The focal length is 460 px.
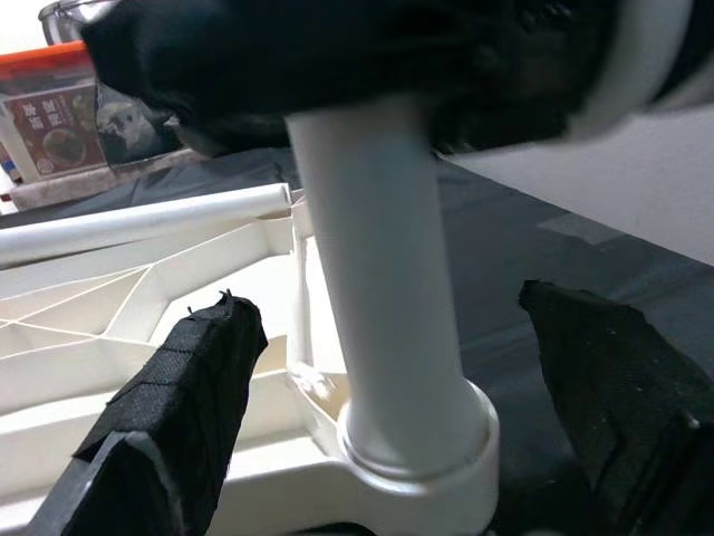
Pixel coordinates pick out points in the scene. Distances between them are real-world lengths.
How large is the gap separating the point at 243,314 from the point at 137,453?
0.126 ft

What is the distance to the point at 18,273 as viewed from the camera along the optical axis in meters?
0.409

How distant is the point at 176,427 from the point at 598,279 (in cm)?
28.7

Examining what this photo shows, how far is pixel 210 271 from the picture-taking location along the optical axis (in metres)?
0.370

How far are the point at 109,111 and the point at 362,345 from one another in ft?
3.667

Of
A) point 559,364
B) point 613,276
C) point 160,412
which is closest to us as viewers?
point 160,412

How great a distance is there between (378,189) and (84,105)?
3.798 ft

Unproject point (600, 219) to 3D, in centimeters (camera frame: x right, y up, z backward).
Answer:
(20.4, 4.0, -38.6)

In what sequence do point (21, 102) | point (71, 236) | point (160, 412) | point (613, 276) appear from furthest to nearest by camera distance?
point (21, 102) → point (71, 236) → point (613, 276) → point (160, 412)

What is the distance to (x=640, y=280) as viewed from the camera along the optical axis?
0.279m

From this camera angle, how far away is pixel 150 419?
62mm

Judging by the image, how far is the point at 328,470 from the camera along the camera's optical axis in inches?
5.88

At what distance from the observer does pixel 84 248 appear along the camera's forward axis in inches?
17.14

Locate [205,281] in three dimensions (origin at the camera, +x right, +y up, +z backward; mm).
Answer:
(-125, -12, -365)

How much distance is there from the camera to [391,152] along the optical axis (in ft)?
0.321

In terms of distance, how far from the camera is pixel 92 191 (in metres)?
1.045

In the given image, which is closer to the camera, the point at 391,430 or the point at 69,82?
the point at 391,430

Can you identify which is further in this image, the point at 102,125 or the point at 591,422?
the point at 102,125

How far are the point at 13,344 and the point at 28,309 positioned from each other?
0.074 m

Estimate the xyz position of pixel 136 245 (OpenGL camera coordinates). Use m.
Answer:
(-0.218, 0.021, -0.439)

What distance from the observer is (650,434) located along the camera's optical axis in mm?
63

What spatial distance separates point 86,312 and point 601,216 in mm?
407

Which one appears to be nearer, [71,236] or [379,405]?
[379,405]
